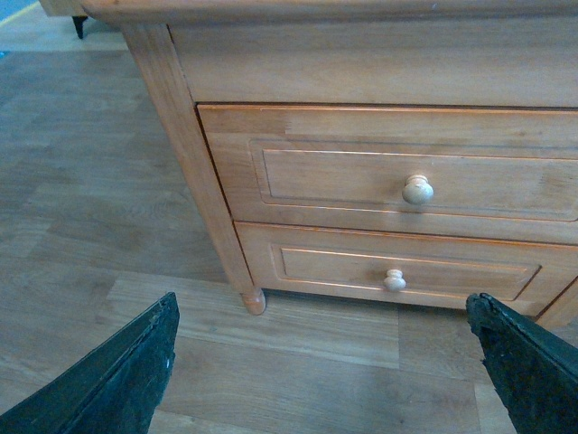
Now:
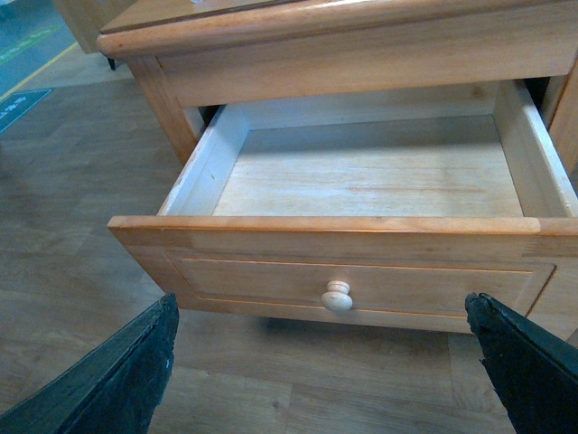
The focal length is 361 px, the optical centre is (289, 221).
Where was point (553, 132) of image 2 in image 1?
out of view
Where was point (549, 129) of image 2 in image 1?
out of view
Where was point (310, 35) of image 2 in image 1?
[408, 18]
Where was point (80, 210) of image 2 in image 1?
[35, 202]
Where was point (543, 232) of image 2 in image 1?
out of view
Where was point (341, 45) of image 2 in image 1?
[450, 38]
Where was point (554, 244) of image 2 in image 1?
out of view
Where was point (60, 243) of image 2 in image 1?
[7, 242]
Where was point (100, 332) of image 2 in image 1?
[56, 359]
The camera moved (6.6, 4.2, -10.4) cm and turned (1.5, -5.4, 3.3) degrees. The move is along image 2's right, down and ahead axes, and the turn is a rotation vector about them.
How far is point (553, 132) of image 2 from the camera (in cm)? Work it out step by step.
Same point in image 1: out of view, so can't triangulate
Estimated depth ≈ 34.4 cm
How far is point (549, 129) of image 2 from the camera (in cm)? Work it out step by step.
Same point in image 1: out of view, so can't triangulate
Estimated depth ≈ 34.4 cm
